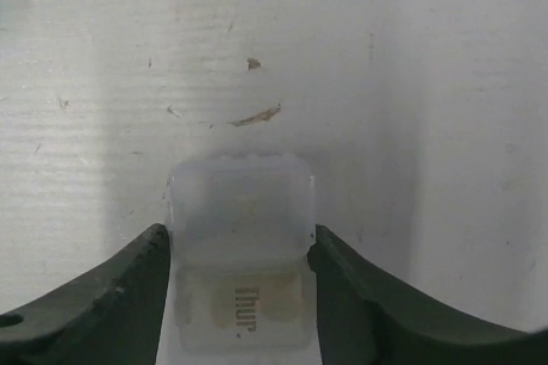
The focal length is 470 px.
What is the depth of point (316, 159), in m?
0.15
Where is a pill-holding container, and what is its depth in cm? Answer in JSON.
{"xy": [240, 218], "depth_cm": 13.2}
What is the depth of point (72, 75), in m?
0.14
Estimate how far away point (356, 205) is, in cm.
15.1
